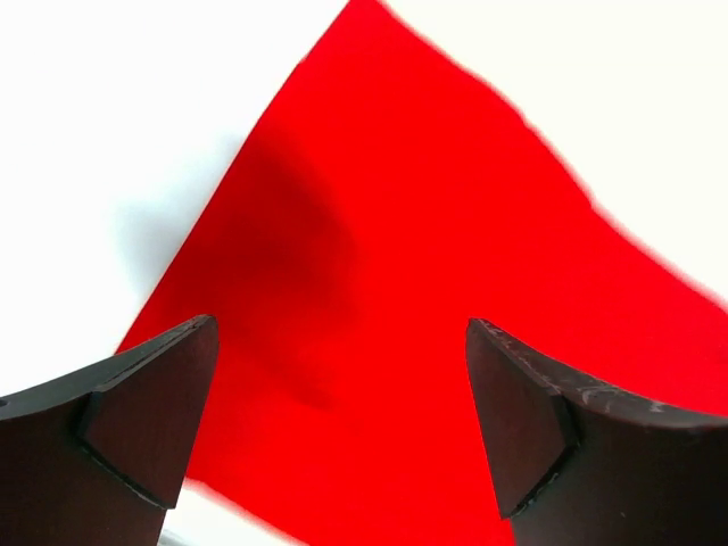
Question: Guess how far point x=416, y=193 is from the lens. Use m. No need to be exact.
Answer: 0.26

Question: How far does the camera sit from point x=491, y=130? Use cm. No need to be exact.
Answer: 25

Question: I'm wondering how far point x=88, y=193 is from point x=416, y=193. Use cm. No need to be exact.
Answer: 19

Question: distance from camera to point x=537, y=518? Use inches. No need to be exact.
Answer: 4

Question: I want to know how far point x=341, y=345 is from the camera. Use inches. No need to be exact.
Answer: 12

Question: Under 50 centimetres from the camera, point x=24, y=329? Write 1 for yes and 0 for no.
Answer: 1

